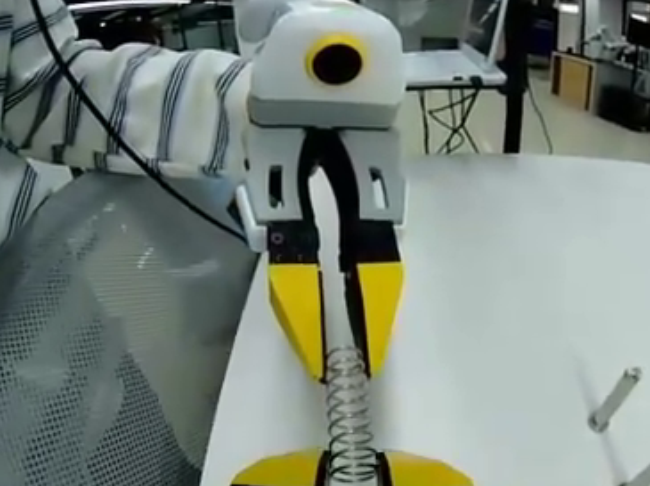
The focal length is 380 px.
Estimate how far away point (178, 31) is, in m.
4.289
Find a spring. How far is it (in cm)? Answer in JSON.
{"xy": [353, 463], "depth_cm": 11.5}
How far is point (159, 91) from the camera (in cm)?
24.5
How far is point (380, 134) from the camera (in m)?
0.193
